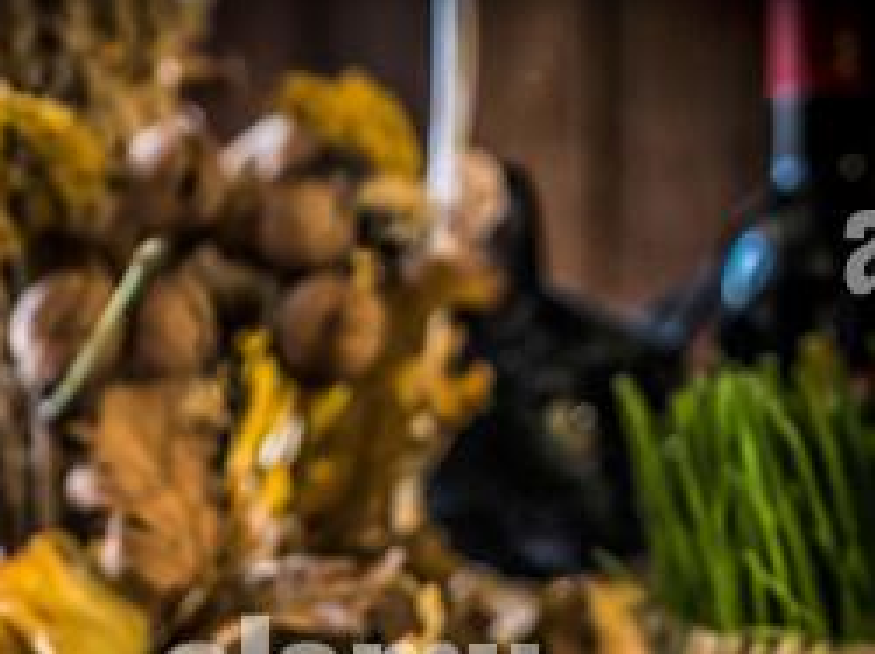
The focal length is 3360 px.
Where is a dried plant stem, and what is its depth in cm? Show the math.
Pixel: (106, 330)
Edge pixels: (50, 421), (162, 239)
Size in pixels = √((162 − 50)² + (421 − 239)²) = 214 px
Real size ≈ 6.9 cm
Depth = focal length × real size ÷ size in pixels = 3360 × 6.9 ÷ 214 = 108.3 cm
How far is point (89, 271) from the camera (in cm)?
111.6
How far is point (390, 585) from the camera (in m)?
1.089
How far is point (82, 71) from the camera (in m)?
1.196
